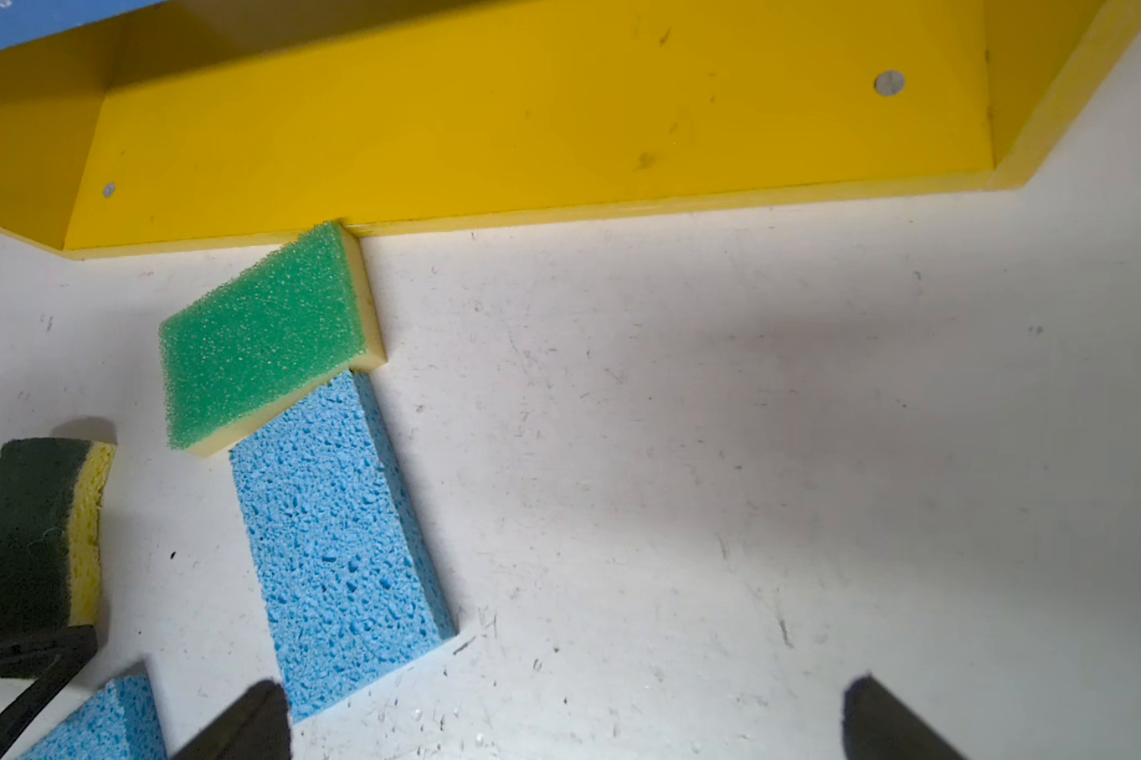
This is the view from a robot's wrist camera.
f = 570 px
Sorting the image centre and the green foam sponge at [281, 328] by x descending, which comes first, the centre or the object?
the centre

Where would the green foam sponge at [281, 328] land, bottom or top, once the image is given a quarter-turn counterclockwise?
bottom

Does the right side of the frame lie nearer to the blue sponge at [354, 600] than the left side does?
no

